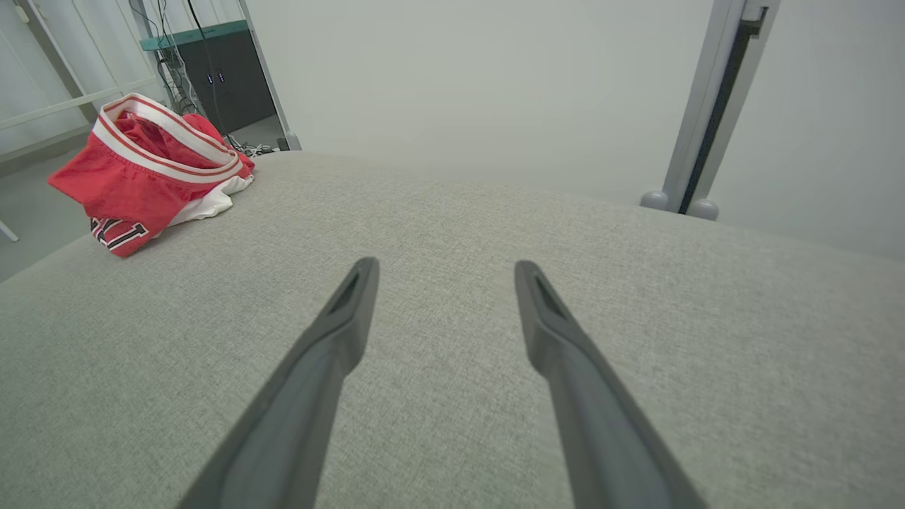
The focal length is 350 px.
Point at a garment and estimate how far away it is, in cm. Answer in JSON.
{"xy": [152, 175], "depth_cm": 32.2}
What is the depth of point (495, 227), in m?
0.304
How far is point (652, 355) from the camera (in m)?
0.185
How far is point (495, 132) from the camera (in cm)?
66.2
